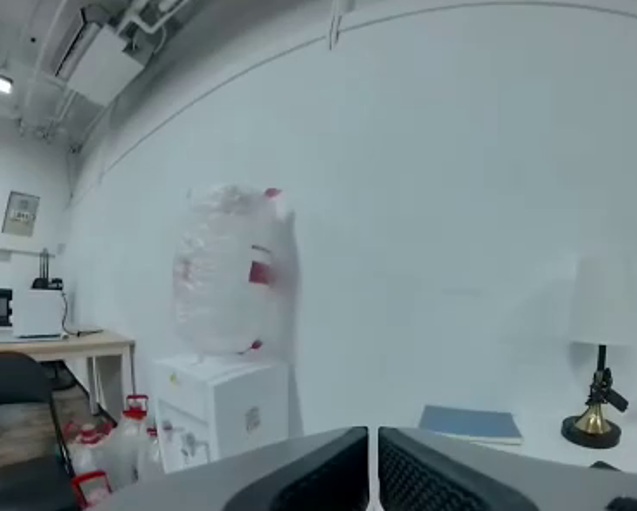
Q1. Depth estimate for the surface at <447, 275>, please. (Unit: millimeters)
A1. About 593 mm

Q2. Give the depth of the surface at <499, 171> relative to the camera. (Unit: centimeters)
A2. About 57.1 cm

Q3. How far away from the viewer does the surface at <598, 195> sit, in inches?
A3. About 16.5 in

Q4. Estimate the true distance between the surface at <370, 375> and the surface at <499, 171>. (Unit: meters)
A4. About 0.655 m

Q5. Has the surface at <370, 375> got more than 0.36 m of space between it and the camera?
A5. Yes

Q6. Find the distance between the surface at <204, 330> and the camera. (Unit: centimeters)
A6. About 65.6 cm

